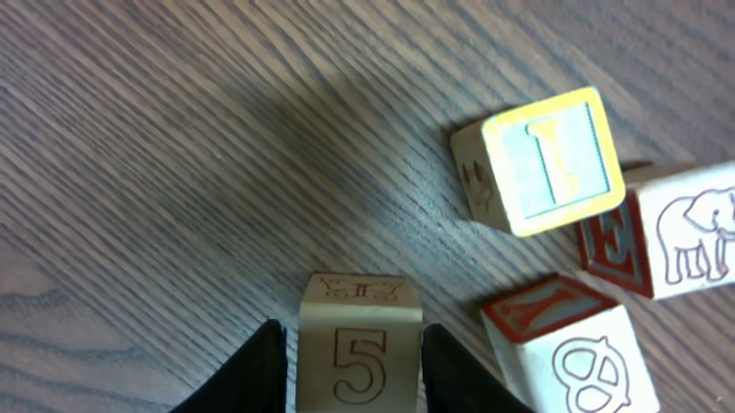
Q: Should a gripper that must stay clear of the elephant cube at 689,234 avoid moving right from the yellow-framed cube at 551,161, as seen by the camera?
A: Yes
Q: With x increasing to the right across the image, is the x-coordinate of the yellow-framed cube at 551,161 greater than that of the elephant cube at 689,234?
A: No
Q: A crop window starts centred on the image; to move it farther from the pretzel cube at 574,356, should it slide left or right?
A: Left
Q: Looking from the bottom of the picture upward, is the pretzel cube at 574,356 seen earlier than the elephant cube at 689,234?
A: Yes
